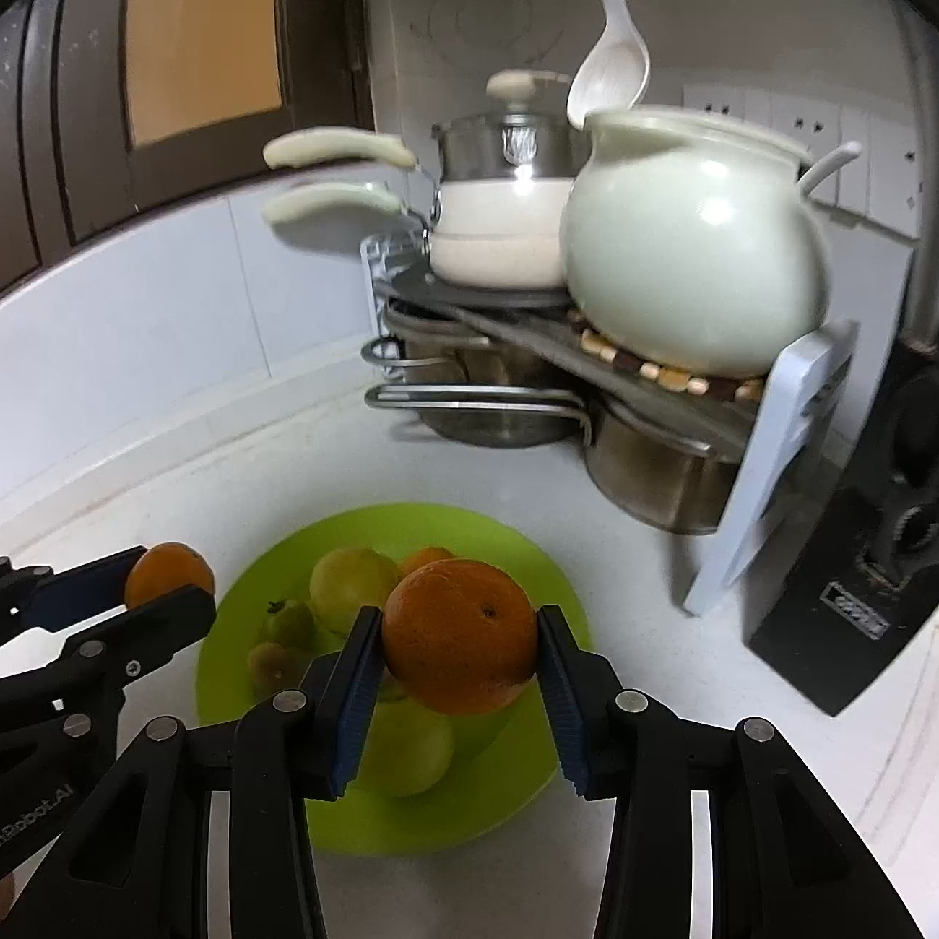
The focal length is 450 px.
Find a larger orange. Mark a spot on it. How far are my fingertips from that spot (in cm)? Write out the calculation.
Where the fingertips would meet: at (463, 618), depth: about 12.9 cm
Larger orange: at (461, 636), depth: about 9.8 cm
Forward = object depth - fingertip depth = 9.8 - 12.9 = -3.1 cm
Right of the fingertips: about -0.1 cm
Down from the fingertips: about -0.5 cm
Total distance = sqrt(forward^2 + right^2 + down^2) = sqrt((-3.1)^2 + (-0.1)^2 + (-0.5)^2) = 3.1 cm
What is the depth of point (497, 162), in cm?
25.3
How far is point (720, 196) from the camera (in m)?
0.126
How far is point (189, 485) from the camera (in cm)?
37.4
